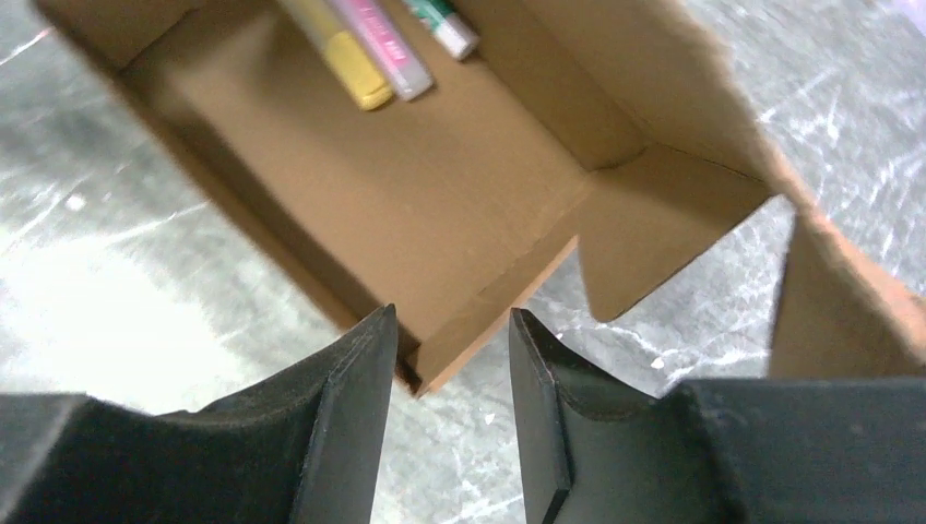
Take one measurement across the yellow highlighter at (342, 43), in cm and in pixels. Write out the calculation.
True span ≈ 2.2 cm
Endpoints: (323, 58), (353, 36)
Apparent span = √((353 - 323)² + (58 - 36)²) = 37 px
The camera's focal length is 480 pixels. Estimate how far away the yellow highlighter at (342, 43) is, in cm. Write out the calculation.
Distance = focal length · true span / apparent span = 480 · 2.2 / 37 = 28.5 cm
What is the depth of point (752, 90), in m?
0.363
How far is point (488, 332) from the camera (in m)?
0.215
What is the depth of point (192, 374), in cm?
26.2
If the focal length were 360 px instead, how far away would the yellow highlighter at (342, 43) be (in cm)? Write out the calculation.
Distance = focal length · true span / apparent span = 360 · 2.2 / 37 = 21.4 cm
